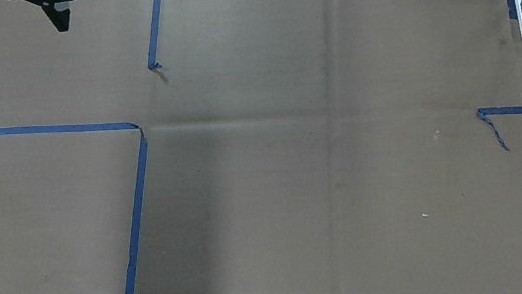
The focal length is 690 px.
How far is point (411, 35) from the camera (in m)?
0.930
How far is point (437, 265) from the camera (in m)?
0.800
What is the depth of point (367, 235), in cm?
82.1
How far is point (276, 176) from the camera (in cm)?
85.8
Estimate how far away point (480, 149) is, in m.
0.860
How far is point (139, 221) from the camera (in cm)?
84.1
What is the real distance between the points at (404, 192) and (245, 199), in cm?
19.3
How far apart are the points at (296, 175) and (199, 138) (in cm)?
13.4
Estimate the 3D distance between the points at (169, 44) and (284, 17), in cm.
16.1
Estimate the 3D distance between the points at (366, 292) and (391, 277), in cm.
3.3
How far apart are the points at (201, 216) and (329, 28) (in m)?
0.306
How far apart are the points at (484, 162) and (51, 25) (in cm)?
62.0
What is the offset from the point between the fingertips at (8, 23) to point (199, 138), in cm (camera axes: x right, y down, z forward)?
10.2, 9.8, 31.8
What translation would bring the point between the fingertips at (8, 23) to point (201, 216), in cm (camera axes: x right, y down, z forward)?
11.1, 19.2, 27.6
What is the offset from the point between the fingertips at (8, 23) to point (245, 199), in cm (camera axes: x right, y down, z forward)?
16.4, 17.2, 27.9
